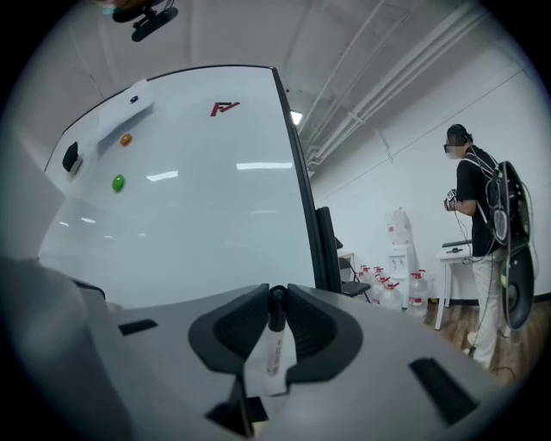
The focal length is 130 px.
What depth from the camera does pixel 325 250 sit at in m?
0.189

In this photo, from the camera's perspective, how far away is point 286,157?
22.3 cm

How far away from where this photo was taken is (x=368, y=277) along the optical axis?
68.15 inches

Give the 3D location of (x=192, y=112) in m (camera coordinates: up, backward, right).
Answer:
(0.239, -0.204, -0.189)

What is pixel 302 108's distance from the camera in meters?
2.188

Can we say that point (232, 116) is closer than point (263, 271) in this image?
No

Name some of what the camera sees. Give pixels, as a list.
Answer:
- whiteboard marker [274, 347]

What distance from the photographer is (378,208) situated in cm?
188.8

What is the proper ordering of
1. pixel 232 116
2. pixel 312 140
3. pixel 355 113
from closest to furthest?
pixel 232 116 → pixel 355 113 → pixel 312 140

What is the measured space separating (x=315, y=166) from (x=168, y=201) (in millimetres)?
3551

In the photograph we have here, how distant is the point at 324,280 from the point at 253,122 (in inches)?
12.61

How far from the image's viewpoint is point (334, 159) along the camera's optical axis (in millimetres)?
2790

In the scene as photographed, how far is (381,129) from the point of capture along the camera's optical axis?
1643 mm

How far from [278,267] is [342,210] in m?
2.823

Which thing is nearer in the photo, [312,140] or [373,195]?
[373,195]

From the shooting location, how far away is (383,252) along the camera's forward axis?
1753mm

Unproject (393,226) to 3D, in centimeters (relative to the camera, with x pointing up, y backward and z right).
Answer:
(-7.9, -162.2, 179.1)

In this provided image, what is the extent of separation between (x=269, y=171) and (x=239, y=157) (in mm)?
58
